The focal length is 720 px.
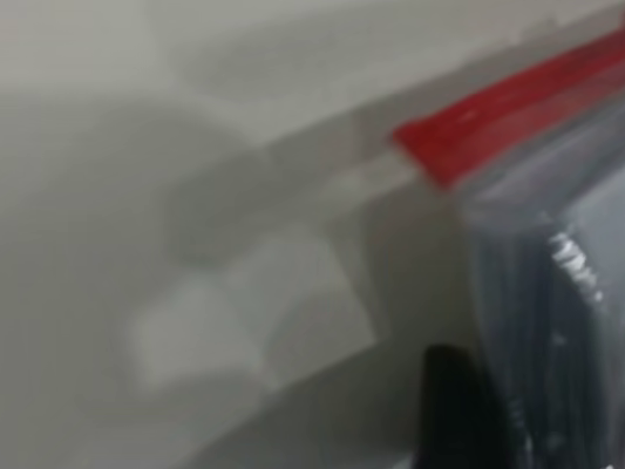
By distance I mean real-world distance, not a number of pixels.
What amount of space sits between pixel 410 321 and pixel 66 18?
0.270 feet

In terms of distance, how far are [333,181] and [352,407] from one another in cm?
4.3

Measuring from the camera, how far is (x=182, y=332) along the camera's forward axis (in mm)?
119

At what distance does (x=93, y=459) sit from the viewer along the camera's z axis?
0.369 feet

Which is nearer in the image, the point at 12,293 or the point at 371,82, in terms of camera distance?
the point at 12,293

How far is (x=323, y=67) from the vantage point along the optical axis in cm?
13.3

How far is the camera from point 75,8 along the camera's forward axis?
0.363ft

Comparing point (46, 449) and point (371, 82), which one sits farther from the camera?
point (371, 82)

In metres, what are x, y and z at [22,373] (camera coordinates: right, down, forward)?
(-0.042, 0.020, 0.107)

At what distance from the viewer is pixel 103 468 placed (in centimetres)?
11.3

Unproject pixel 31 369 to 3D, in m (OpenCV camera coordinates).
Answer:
(-0.041, 0.020, 0.107)

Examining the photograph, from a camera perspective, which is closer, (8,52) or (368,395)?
(8,52)

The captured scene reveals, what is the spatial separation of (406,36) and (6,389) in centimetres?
9.5

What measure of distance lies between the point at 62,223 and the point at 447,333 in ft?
0.26

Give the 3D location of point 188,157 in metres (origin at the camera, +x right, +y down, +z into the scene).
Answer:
(-0.021, -0.013, 0.120)

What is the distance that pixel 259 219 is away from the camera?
0.417 feet

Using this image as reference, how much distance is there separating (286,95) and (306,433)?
0.203ft

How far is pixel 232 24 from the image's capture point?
124 millimetres

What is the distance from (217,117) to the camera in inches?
4.85

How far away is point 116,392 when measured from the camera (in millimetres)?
115
